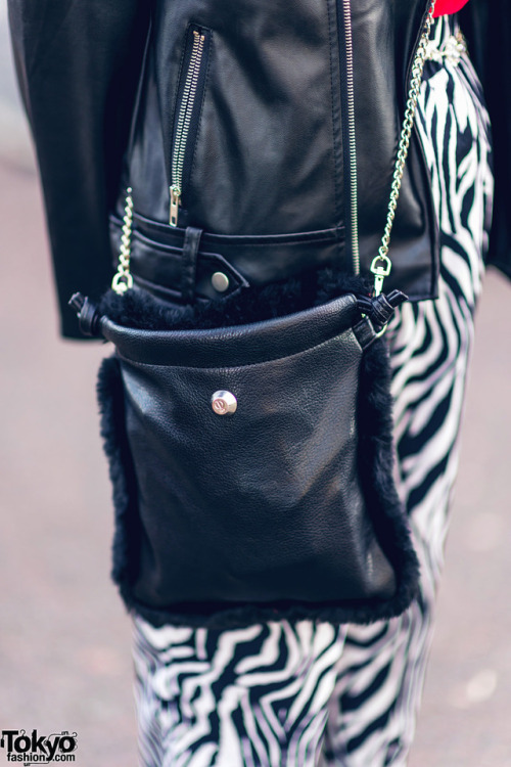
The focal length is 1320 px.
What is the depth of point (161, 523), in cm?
104.3
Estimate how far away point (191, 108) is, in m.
0.98
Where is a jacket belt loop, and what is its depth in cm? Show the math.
Pixel: (189, 263)
Edge pixels: (186, 303), (192, 226)
Apparent size = √((192 - 186)² + (303 - 226)²) = 77 px
Physical size ≈ 5.9 cm
Depth = focal length × physical size / apparent size = 1320 × 5.9 / 77 = 101.1 cm
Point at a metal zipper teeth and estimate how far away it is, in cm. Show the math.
Pixel: (185, 124)
Edge pixels: (171, 224), (197, 32)
Apparent size = √((197 - 171)² + (224 - 32)²) = 194 px
Physical size ≈ 14.4 cm
Depth = focal length × physical size / apparent size = 1320 × 14.4 / 194 = 98.0 cm
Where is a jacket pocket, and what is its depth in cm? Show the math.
Pixel: (188, 113)
Edge pixels: (172, 225), (200, 27)
Apparent size = √((200 - 172)² + (225 - 27)²) = 200 px
Physical size ≈ 14.9 cm
Depth = focal length × physical size / apparent size = 1320 × 14.9 / 200 = 98.3 cm
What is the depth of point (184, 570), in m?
1.05
